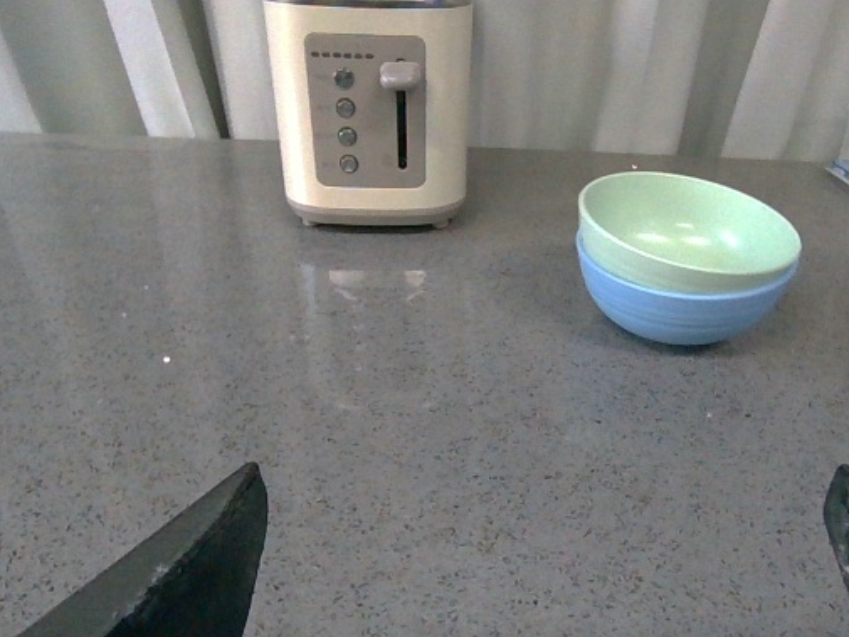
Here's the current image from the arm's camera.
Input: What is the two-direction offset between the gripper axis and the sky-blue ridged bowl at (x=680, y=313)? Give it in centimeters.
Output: 10.9 right, 10.8 down
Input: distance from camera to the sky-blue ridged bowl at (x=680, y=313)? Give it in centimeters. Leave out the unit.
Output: 38.8
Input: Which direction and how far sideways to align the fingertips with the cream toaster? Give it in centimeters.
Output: 8.4 left
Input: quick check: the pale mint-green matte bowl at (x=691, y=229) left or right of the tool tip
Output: right
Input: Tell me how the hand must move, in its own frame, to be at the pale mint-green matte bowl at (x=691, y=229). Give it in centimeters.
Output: 14.8 right, 10.0 down, 38.7 forward
